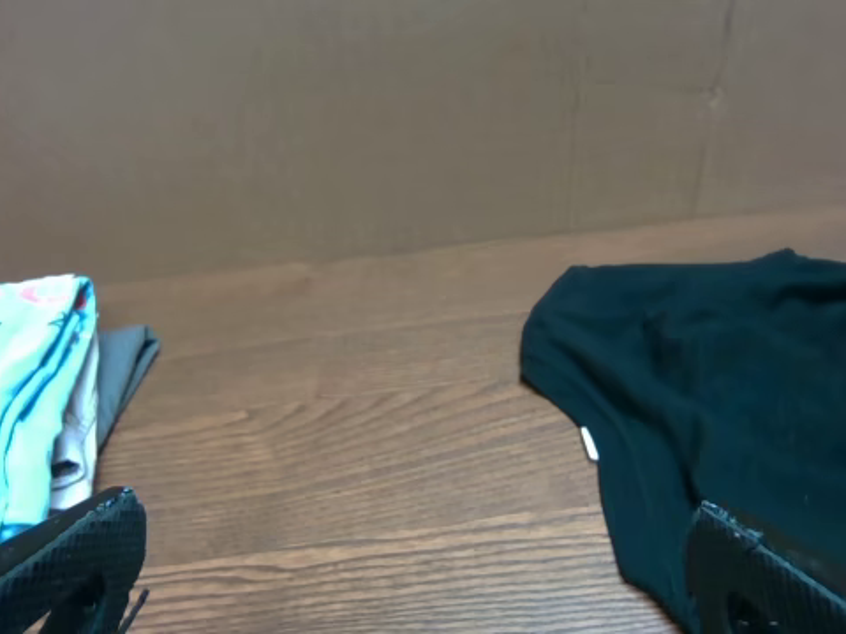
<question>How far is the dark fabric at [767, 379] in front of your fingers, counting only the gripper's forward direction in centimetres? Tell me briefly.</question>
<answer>About 25 cm, forward only.</answer>
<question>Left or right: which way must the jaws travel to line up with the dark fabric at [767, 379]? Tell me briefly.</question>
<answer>The dark fabric at [767, 379]? right.</answer>
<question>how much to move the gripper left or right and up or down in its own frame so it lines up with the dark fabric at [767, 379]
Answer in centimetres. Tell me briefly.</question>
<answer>The gripper should go 23 cm right and 13 cm down.</answer>
